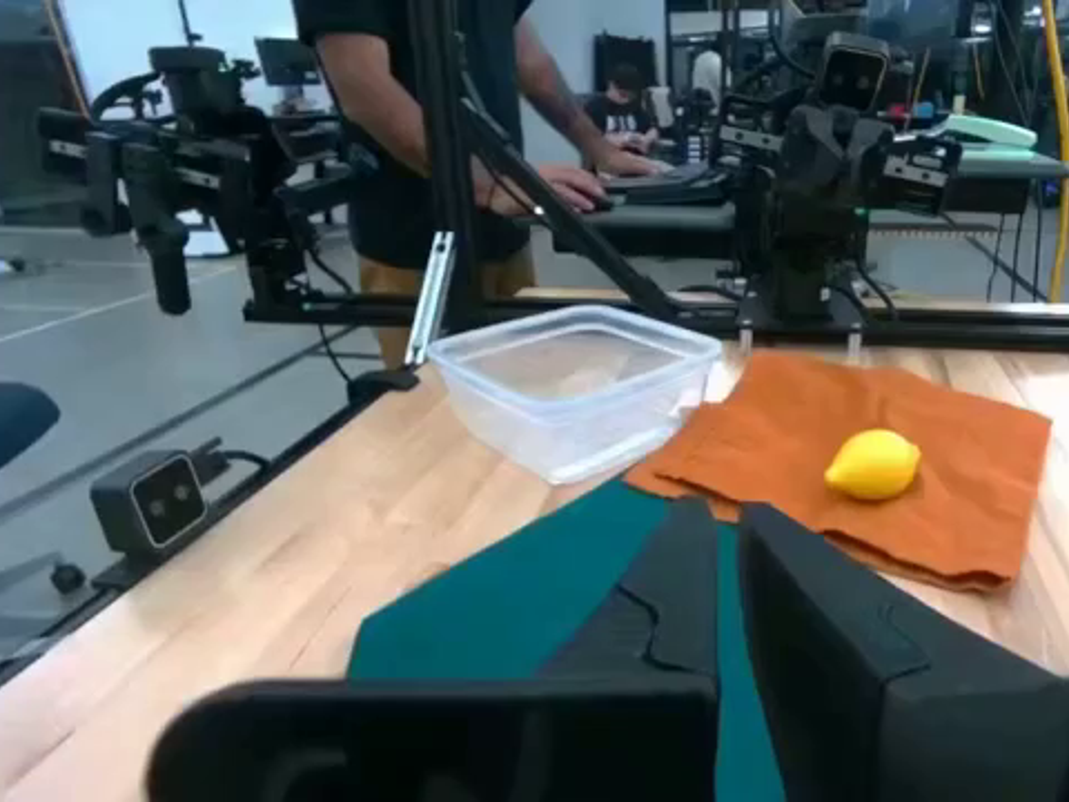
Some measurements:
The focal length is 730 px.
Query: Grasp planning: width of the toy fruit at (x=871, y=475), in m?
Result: Around 0.046m, I'd say.
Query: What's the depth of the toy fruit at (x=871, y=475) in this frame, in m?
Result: Its depth is about 0.435m.
